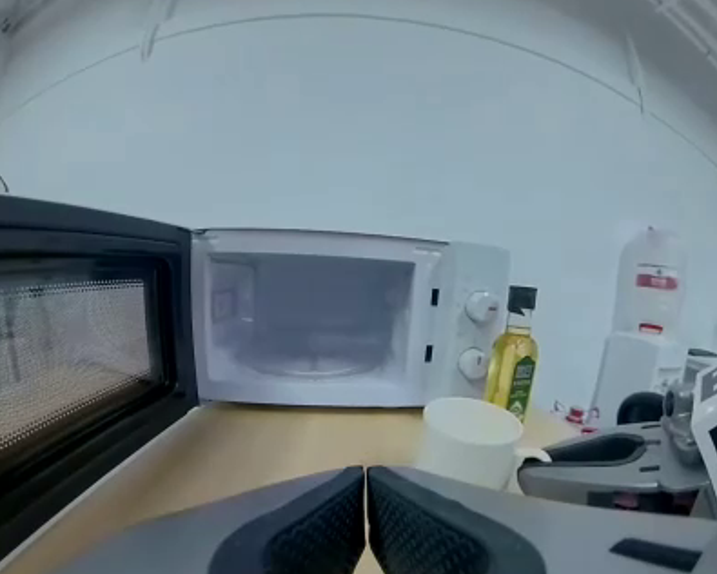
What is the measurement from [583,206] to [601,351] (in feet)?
2.302

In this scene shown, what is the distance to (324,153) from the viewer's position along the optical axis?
1.007 m

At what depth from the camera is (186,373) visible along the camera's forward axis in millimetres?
299

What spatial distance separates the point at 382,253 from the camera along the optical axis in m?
0.353

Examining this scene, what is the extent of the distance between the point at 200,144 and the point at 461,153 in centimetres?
102.7

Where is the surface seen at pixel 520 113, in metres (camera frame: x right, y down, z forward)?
(0.694, -0.785, 1.039)

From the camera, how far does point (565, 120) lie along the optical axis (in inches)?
41.33

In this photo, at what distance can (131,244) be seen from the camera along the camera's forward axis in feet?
0.729

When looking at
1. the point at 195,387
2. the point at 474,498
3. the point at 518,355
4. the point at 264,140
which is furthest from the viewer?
the point at 264,140

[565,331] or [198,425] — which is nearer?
[198,425]

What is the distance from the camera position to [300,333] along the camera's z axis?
23.54 inches

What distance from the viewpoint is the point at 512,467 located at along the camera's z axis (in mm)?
166

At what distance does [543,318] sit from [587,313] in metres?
0.267

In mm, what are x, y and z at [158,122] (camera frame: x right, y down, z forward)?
(-841, -739, 972)

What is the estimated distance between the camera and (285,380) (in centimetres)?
35.3

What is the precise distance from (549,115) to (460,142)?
0.517 meters

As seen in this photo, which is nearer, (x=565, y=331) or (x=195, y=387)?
(x=195, y=387)

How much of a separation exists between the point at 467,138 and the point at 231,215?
96.3 cm

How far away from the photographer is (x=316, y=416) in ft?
1.107

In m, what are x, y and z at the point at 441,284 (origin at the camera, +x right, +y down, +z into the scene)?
(0.109, -0.005, 0.353)

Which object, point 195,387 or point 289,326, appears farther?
point 289,326

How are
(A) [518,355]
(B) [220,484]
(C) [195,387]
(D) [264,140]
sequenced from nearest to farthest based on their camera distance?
(B) [220,484] < (A) [518,355] < (C) [195,387] < (D) [264,140]

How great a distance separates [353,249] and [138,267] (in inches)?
9.61
